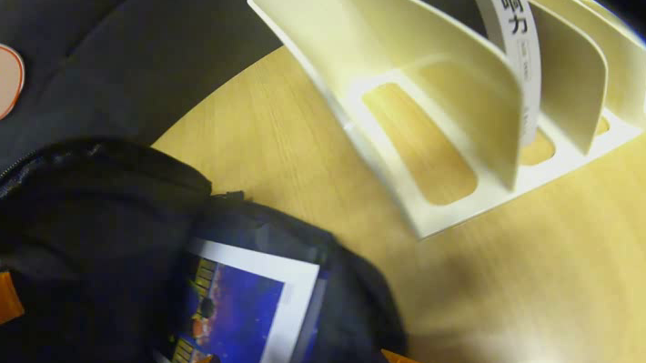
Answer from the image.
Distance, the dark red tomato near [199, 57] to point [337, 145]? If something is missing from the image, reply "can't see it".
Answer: can't see it
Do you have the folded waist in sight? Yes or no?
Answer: No
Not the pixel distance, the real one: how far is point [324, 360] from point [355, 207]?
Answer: 13.9 centimeters
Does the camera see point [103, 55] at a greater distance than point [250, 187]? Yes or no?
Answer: Yes
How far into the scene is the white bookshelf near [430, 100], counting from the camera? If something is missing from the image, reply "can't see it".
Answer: 26.9 centimeters
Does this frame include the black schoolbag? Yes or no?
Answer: Yes
